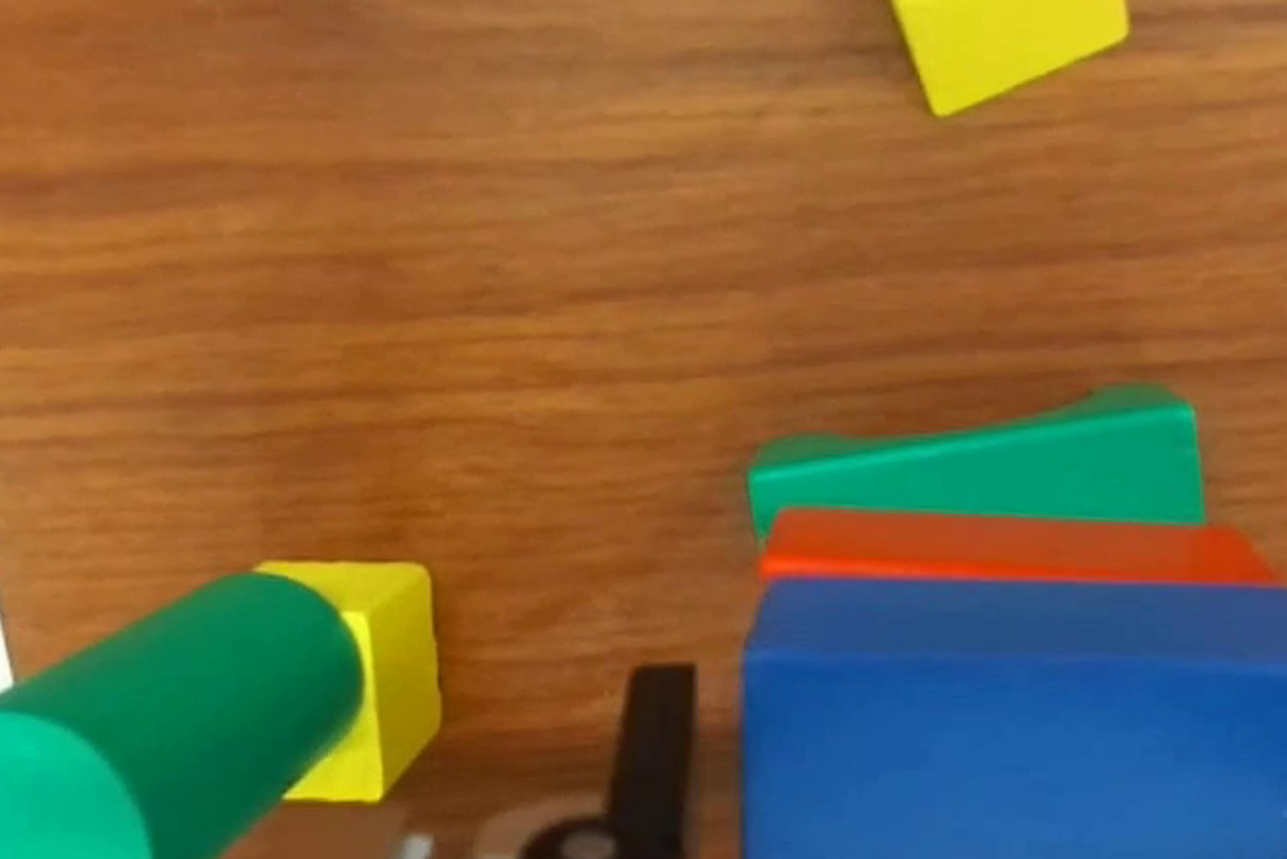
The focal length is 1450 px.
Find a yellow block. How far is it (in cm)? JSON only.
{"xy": [395, 682], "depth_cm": 21.8}
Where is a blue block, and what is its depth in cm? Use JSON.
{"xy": [1051, 775], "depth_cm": 13.9}
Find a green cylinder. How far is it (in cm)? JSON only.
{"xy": [121, 763], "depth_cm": 14.9}
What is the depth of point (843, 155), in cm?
21.5
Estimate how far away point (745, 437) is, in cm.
22.6
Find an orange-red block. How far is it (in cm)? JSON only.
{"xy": [1009, 544], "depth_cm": 17.6}
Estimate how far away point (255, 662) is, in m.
0.18
